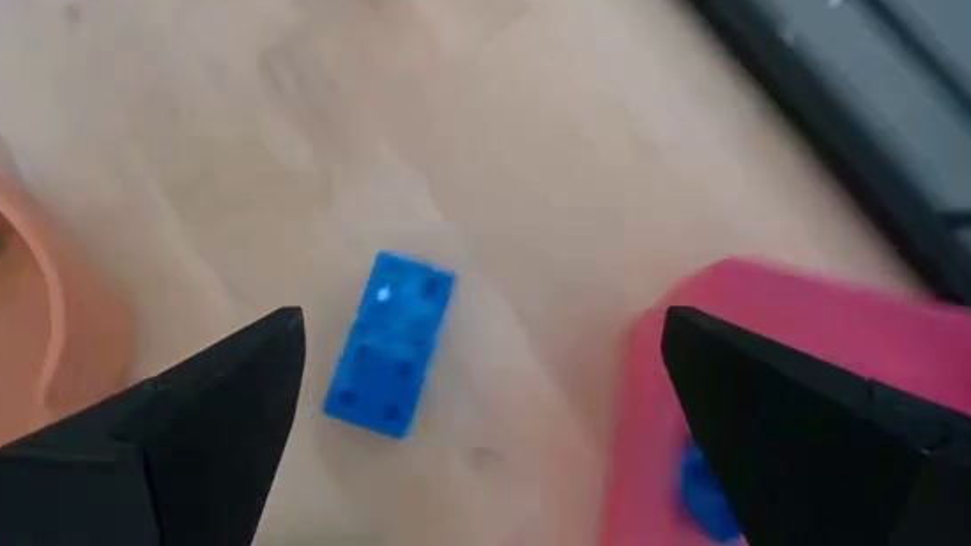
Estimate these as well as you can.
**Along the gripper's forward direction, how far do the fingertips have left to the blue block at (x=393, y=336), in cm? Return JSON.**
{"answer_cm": 9}

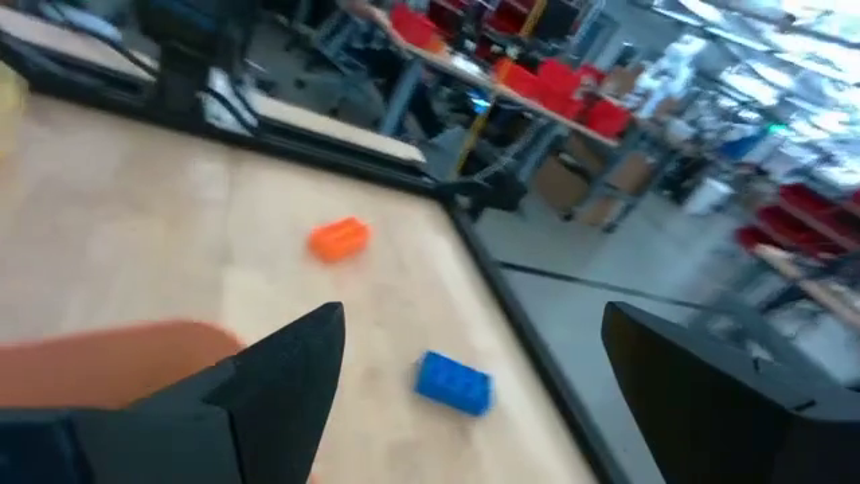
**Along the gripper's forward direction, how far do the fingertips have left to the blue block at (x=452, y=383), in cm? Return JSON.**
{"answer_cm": 19}

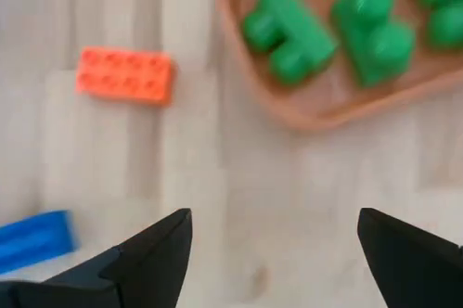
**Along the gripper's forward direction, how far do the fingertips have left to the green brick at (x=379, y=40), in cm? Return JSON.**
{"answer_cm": 10}

